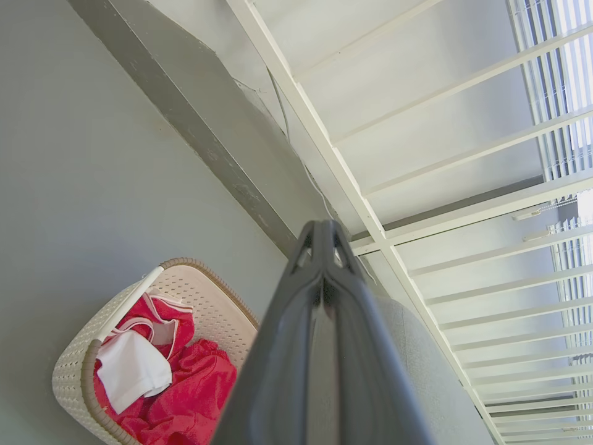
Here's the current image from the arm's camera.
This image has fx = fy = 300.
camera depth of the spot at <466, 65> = 0.831 meters
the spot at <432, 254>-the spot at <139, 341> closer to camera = the spot at <139, 341>
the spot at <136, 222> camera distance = 0.555 meters
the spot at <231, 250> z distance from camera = 0.739 meters
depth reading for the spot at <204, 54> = 0.774 meters
